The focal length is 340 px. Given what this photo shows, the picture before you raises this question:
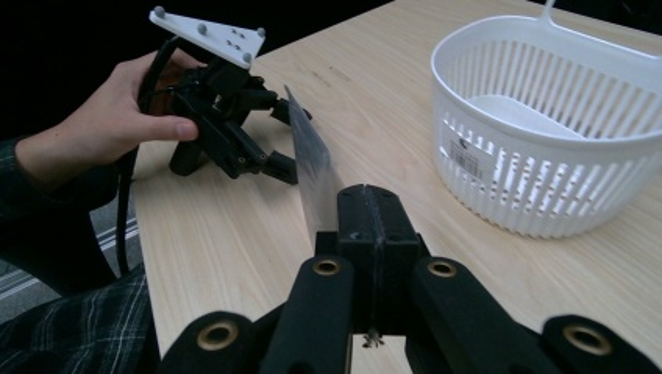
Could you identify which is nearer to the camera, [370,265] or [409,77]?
[370,265]

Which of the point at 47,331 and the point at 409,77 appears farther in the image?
the point at 409,77

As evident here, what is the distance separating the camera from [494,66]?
0.30m

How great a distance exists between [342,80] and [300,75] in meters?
0.07

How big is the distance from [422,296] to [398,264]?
0.039ft

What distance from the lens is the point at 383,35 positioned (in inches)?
19.93

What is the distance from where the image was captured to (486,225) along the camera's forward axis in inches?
10.40

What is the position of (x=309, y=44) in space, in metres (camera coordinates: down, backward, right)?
(-0.222, -0.527, -0.032)

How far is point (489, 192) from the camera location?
0.24 meters

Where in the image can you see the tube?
[308,156]

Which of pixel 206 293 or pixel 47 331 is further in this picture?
pixel 47 331

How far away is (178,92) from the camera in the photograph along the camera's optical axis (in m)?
0.28

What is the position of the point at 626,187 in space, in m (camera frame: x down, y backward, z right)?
(0.001, -0.201, 0.177)

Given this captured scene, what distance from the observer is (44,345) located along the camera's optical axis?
0.31 meters

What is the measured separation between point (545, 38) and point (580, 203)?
0.13 m

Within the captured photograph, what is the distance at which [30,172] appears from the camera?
0.965 ft

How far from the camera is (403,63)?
0.44m
